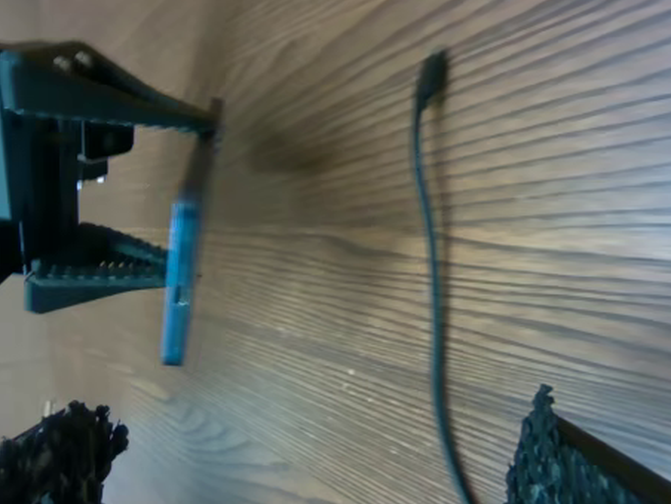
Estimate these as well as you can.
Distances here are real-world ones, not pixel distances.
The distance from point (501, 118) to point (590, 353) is 10.3 cm.
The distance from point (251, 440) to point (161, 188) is 24.9 cm.
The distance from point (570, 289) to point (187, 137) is 33.3 cm.
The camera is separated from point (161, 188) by 45.9 cm.
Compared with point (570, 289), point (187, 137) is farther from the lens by 22.1 cm.
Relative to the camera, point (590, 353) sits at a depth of 19.0 cm.
